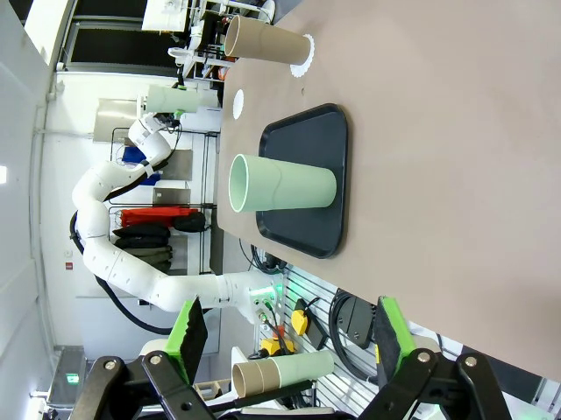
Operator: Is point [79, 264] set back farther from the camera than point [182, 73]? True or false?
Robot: True
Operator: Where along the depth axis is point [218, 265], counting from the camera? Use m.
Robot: 4.28
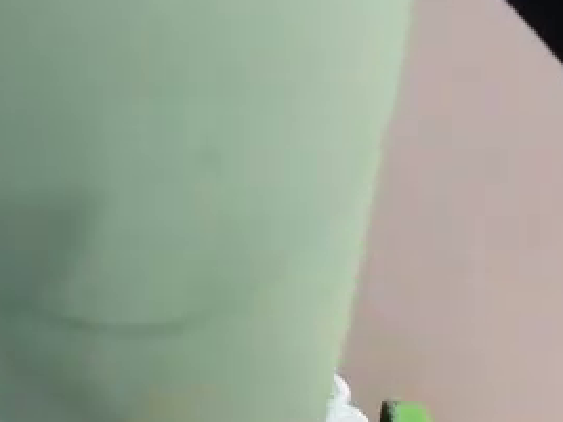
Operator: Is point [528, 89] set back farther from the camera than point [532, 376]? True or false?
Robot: True
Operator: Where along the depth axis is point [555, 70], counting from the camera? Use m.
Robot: 0.31
